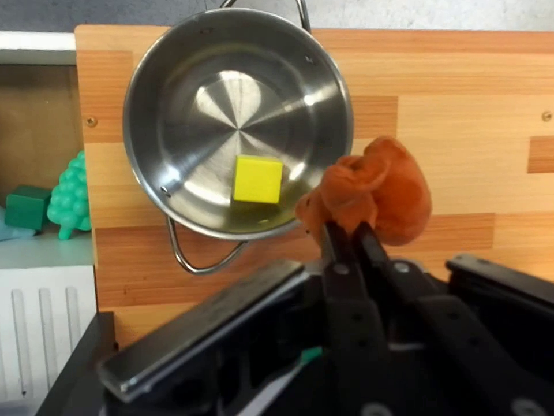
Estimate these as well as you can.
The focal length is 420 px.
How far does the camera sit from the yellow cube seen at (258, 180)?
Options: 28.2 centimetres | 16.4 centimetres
28.2 centimetres

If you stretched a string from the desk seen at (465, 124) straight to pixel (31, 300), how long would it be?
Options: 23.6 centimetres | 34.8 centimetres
34.8 centimetres

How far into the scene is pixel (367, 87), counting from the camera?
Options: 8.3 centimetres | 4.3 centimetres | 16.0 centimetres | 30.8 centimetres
30.8 centimetres

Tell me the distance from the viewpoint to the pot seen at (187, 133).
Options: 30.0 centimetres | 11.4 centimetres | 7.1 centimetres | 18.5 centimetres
30.0 centimetres

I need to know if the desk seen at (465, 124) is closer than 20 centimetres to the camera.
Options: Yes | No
No

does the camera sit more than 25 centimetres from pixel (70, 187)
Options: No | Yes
Yes

